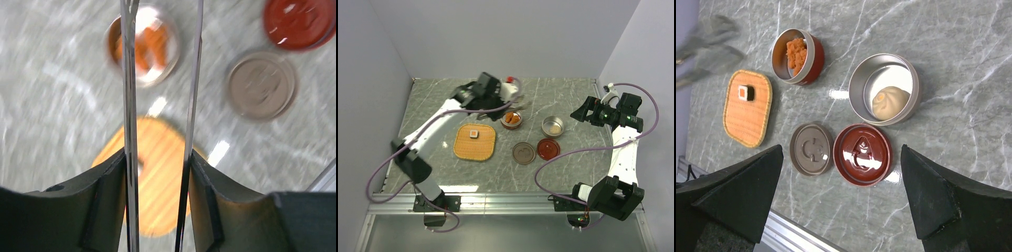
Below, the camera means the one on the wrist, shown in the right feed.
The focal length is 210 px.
Determine whether the pale ball @ x=890, y=98 is wider than 77mm. Format: JSON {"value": false}
Tell me how far into the scene the red lid @ x=862, y=155 sits, measured from the camera. Report lengths in millimetres. Format: JSON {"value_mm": 390}
